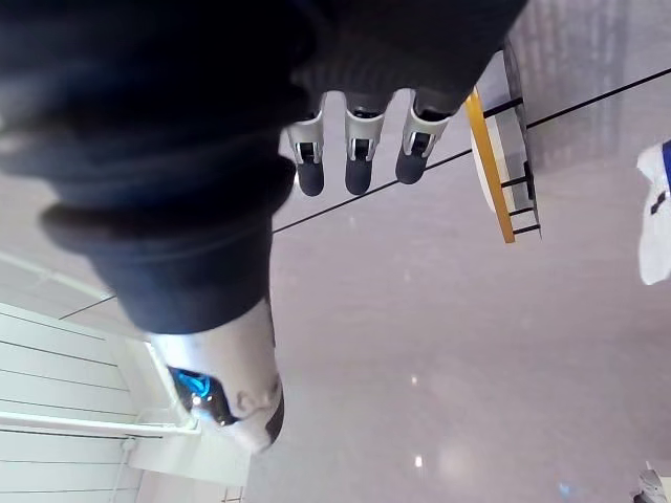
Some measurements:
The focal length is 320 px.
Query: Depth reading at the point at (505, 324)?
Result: 0.951 m
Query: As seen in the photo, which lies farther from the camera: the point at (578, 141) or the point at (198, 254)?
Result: the point at (578, 141)
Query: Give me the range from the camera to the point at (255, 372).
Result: 0.089 m
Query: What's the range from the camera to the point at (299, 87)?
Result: 0.049 m
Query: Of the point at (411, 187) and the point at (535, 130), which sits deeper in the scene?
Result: the point at (411, 187)
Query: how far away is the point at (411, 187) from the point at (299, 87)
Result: 0.514 m
